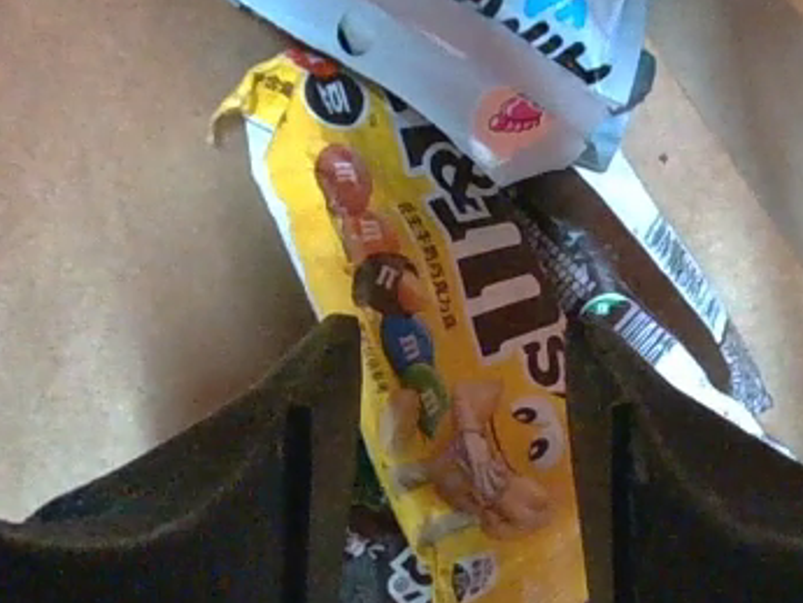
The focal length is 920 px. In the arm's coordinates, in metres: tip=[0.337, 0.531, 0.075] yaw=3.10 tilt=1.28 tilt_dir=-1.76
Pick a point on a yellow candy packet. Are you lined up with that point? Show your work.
Yellow candy packet: pixel (403, 240)
Where the gripper would land, going straight down: (427, 344)
Offset right in the picture ≈ -0.006 m
Offset up in the picture ≈ 0.019 m
Picture right, in the arm's axes = (cos(yaw), sin(yaw)) = (cos(3.10), sin(3.10)) = (-0.999, 0.042)
Picture up, in the arm's axes = (-sin(yaw), cos(yaw)) = (-0.042, -0.999)
Move = offset right × picture right + offset up × picture up = -0.006 × (-0.999, 0.042) + 0.019 × (-0.042, -0.999) = (0.005, -0.019) m
Goal = tip + move = (0.337, 0.531) + (0.005, -0.019) = (0.342, 0.512) m
Length of the move = √(0.005² + (-0.019)²) = 0.01965 m
Lined up (within 0.02 m)? 0.01965 < 0.02, so yes
